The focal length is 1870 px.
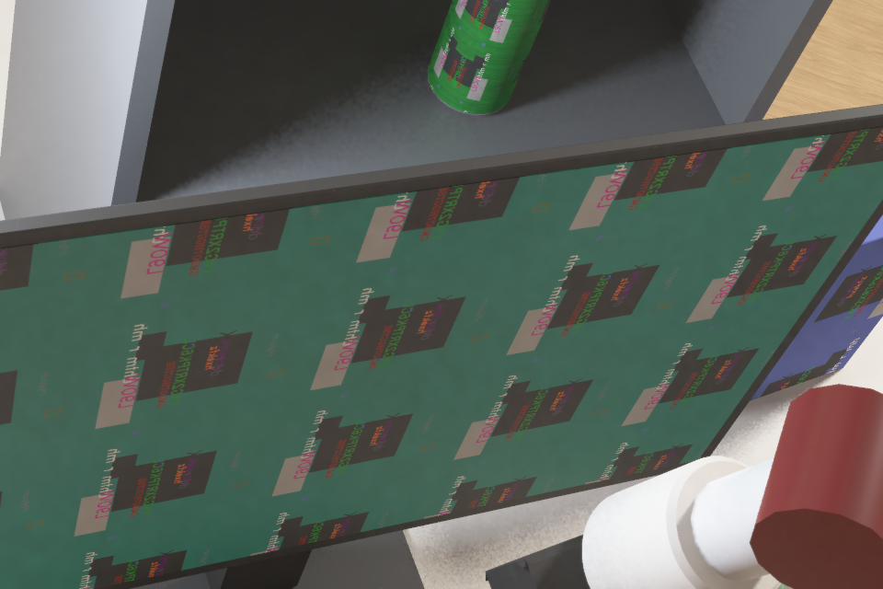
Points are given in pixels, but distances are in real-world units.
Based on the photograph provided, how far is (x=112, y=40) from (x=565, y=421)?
1.149 ft

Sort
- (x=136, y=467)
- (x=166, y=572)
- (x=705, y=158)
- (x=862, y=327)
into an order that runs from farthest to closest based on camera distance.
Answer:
(x=862, y=327) → (x=166, y=572) → (x=136, y=467) → (x=705, y=158)

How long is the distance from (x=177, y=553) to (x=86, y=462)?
0.14m

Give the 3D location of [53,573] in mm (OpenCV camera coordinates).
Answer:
(-215, 155, 1037)

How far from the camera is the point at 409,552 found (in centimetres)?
123.2

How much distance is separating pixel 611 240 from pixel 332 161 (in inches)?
8.09

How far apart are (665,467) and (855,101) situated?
73.05 inches

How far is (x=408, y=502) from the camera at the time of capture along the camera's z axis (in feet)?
3.69

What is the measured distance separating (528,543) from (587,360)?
0.26m

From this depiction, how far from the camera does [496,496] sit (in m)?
1.16

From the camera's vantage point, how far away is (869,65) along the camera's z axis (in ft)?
9.89

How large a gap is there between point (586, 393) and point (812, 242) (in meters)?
0.16

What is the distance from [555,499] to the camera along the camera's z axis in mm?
1296

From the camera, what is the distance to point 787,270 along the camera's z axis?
1041 mm

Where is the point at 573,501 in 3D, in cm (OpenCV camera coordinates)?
(9.2, 14.3, 129.9)

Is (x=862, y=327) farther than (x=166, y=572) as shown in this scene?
Yes

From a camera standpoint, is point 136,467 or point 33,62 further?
point 33,62

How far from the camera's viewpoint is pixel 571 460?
1.16m

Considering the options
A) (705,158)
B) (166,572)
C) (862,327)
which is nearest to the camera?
(705,158)

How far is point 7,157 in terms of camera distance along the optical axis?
127.4cm

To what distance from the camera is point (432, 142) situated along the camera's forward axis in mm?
1104

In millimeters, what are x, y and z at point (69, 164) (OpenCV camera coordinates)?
(-218, -76, 1094)

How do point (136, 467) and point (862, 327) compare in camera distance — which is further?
point (862, 327)
